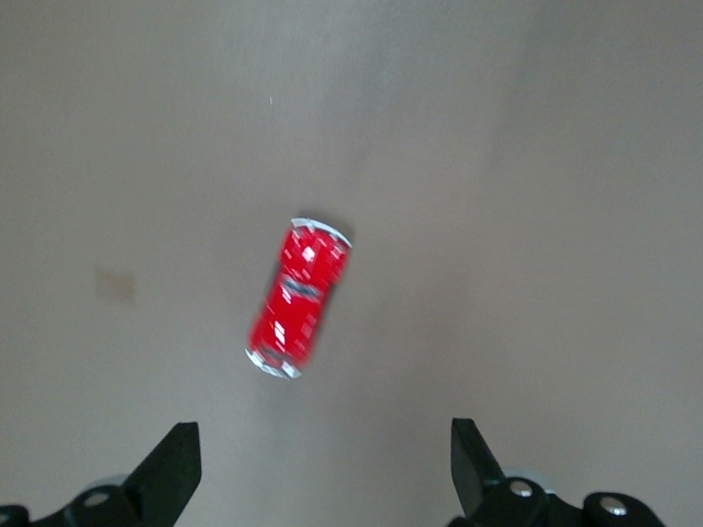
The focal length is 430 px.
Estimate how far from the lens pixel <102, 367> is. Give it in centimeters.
32.0 cm
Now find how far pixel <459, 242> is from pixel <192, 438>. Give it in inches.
8.8 in
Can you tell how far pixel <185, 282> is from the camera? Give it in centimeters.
30.9 cm
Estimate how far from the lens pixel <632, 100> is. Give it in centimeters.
29.1 cm
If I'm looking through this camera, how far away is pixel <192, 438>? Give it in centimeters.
14.5 cm
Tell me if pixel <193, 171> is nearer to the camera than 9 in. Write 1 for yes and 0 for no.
0
